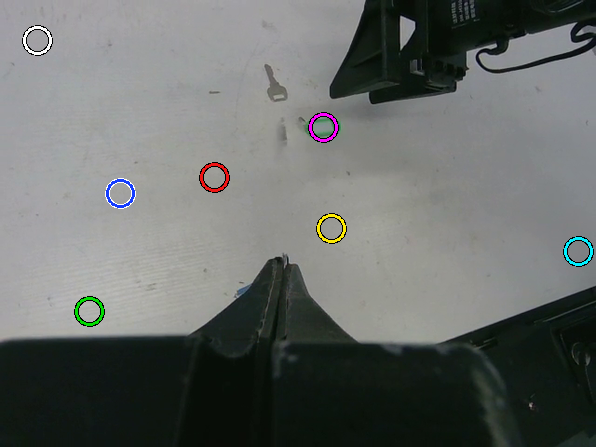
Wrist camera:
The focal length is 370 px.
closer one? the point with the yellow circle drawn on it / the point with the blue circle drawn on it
point with the blue circle drawn on it
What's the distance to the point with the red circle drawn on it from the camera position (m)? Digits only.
0.398
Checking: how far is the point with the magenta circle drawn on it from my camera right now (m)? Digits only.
0.453
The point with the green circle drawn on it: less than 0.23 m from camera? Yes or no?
no
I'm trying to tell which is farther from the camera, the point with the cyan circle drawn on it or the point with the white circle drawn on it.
point with the cyan circle drawn on it
